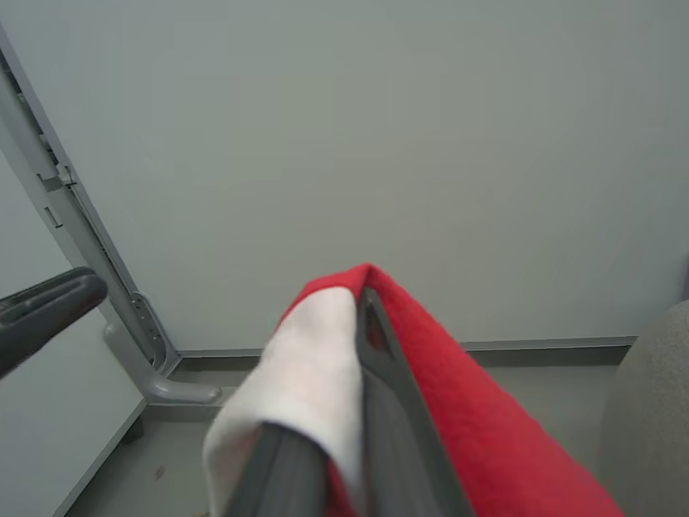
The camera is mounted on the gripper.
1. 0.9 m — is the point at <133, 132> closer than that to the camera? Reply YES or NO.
YES.
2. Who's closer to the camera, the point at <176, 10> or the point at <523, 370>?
point at <176, 10>
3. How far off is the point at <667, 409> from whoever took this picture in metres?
0.298
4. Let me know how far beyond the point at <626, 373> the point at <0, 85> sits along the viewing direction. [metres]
0.185
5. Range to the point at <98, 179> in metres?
0.692
